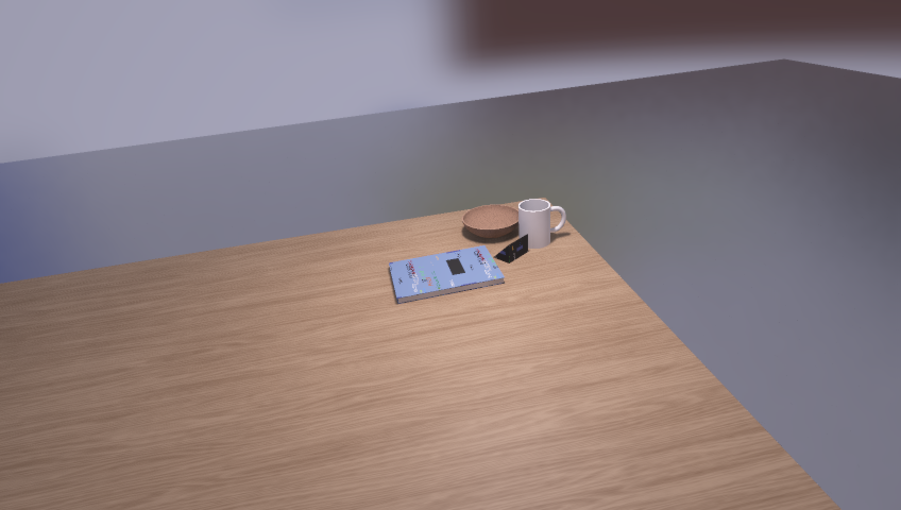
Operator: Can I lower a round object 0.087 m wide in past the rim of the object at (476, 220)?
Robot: Yes.
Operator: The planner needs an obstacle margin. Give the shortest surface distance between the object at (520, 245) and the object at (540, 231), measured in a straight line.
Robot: About 0.011 m.
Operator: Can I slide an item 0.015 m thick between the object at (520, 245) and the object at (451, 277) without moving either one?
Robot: No.
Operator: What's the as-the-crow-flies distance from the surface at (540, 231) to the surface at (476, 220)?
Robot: About 0.187 m.
